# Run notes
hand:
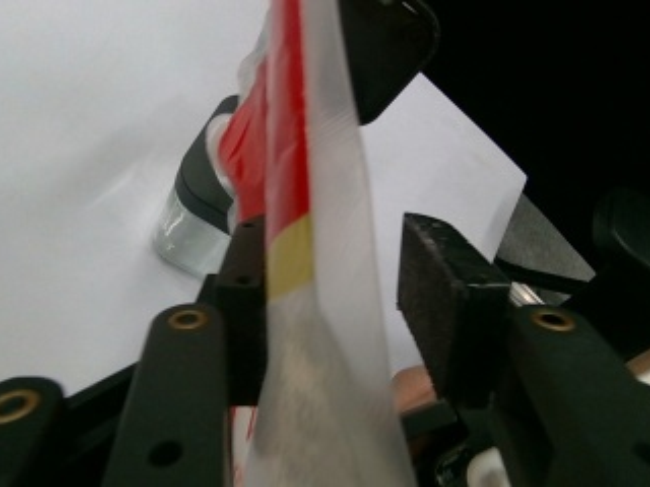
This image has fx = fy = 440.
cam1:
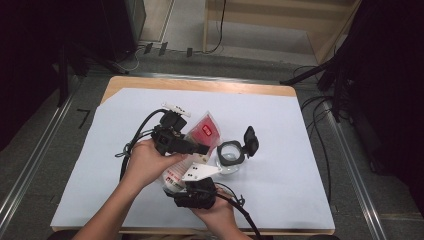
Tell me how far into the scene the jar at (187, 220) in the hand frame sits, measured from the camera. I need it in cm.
21.2 centimetres.
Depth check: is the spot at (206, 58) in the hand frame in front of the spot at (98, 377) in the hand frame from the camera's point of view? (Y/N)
N.
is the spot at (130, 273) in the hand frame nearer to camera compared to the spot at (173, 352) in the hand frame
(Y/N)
N.
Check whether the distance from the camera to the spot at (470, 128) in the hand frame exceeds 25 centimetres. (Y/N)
Y.
